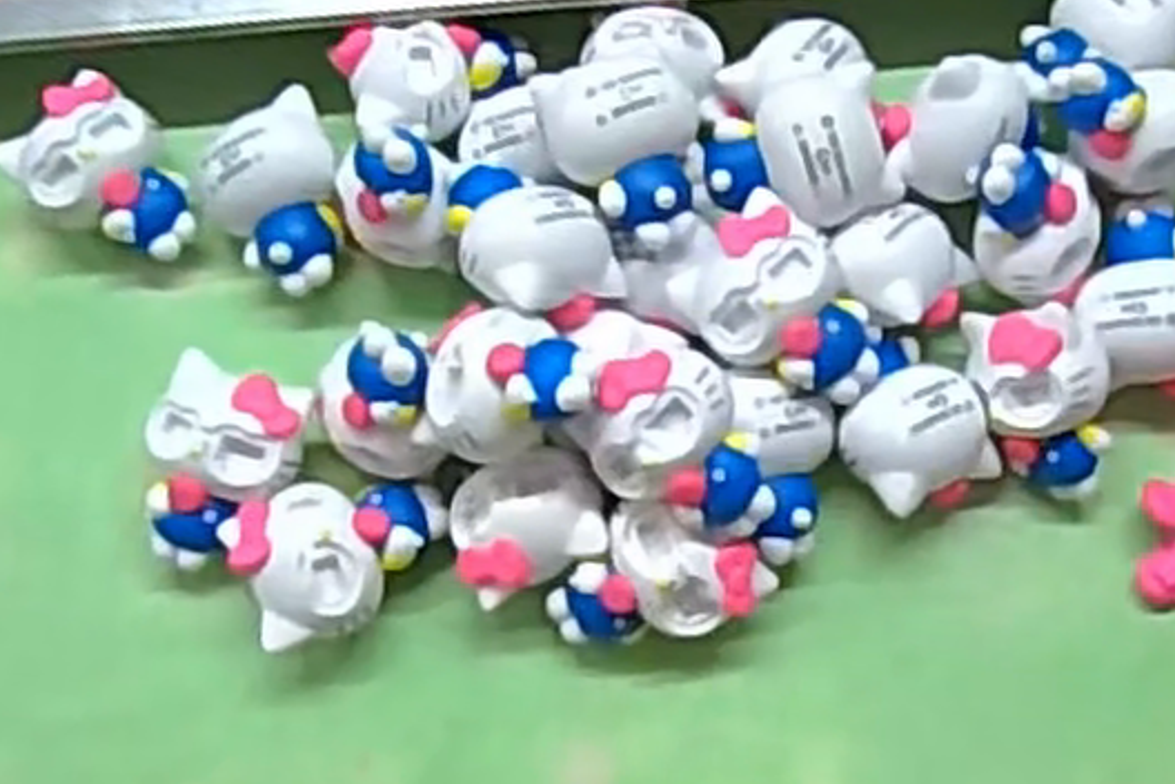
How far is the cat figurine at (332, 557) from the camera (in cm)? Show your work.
Edge pixels: (218, 532), (445, 532)
Actual span ≈ 3.8 cm
Apparent span = 445 − 218 = 227 px
Focal length ≈ 1600 px
Distance = focal length × actual span ÷ apparent span = 1600 × 3.8 ÷ 227 = 26.8 cm
